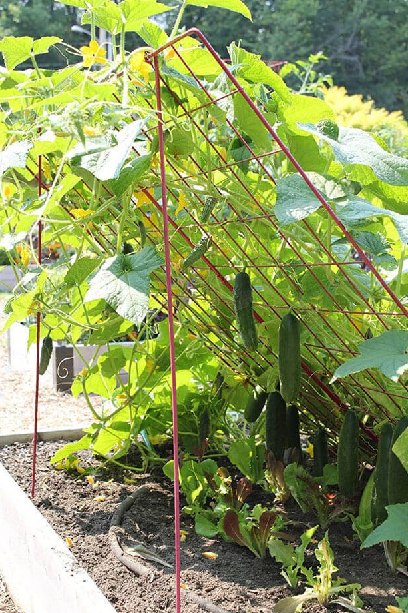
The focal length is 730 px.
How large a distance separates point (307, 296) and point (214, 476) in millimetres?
795

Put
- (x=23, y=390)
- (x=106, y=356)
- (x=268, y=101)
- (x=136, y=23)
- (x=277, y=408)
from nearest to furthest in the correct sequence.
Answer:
(x=136, y=23) < (x=268, y=101) < (x=277, y=408) < (x=106, y=356) < (x=23, y=390)

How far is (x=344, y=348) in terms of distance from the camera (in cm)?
185

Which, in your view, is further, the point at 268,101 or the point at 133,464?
the point at 133,464

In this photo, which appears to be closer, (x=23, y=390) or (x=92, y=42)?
(x=92, y=42)

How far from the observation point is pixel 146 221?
1.92m

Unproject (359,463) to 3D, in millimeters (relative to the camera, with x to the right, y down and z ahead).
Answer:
(467, 472, 2198)

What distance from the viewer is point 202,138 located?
1.73 m

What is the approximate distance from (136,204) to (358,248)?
69 cm

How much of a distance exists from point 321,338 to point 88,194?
29.2 inches

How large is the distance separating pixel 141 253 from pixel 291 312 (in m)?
0.45

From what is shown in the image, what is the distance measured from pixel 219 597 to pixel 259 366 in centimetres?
70

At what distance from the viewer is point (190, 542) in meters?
2.07

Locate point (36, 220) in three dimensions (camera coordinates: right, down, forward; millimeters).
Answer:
(-339, -173, 1482)

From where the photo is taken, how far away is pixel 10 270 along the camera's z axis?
30.9 ft

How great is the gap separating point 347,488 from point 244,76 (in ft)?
3.54

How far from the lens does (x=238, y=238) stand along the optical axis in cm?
202

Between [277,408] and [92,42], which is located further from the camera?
[277,408]

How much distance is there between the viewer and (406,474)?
1.66 m

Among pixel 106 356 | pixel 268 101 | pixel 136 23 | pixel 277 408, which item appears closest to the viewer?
pixel 136 23

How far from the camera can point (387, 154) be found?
1367mm

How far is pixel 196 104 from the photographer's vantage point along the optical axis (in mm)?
1659

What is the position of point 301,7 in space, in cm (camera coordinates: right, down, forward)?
(409, -1247, 3060)
